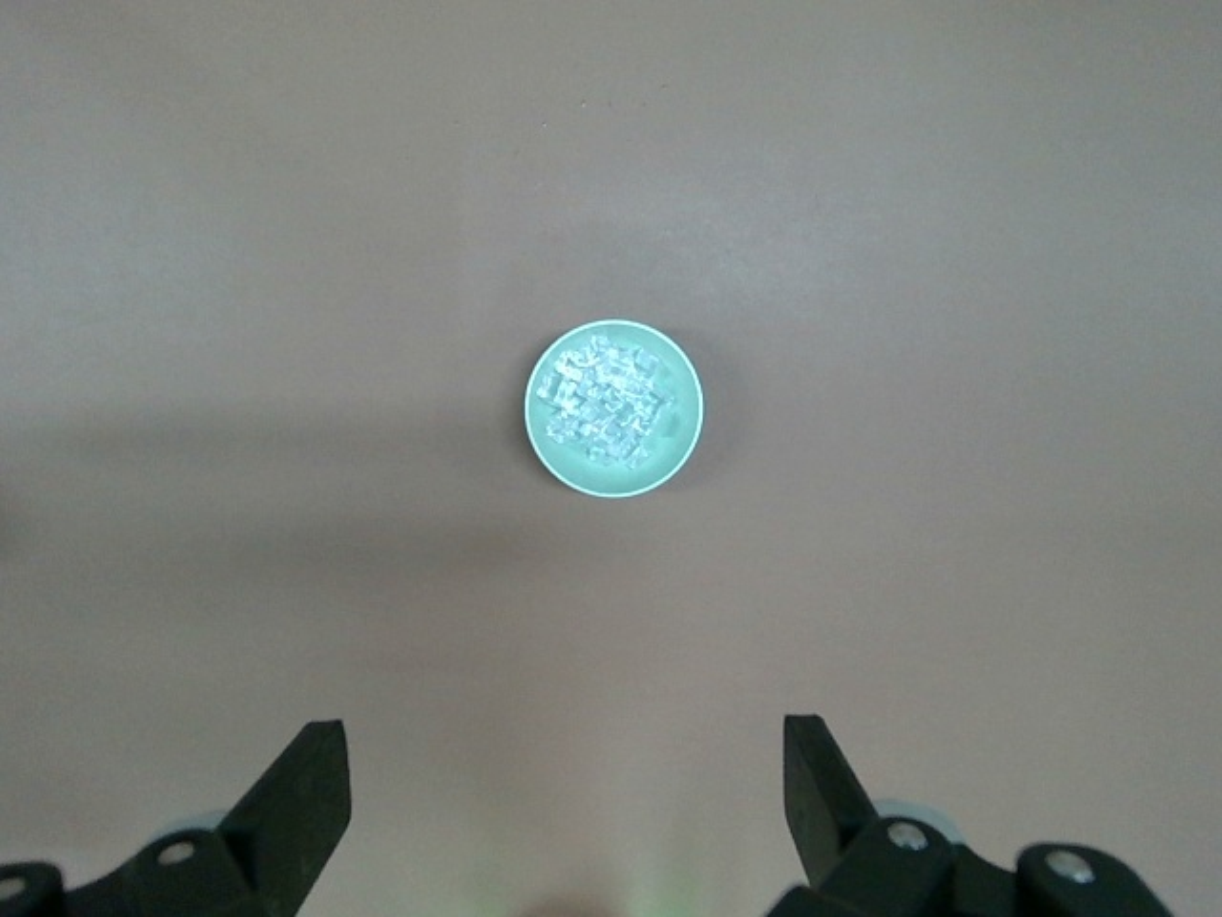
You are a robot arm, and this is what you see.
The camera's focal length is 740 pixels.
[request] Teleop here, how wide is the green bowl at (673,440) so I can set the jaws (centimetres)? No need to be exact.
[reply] Around 13 centimetres, I'd say.
